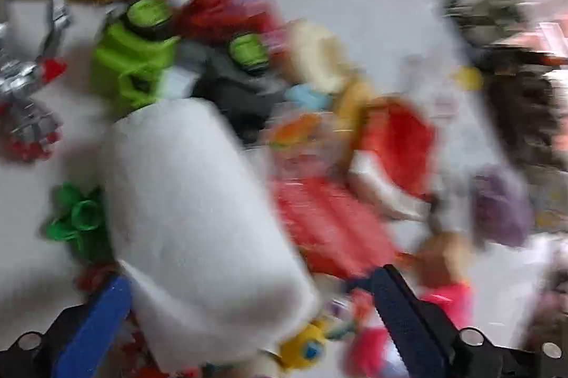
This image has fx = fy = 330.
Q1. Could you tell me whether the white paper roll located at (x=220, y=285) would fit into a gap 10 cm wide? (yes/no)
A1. Yes

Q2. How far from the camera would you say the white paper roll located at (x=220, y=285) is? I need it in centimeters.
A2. 11.1

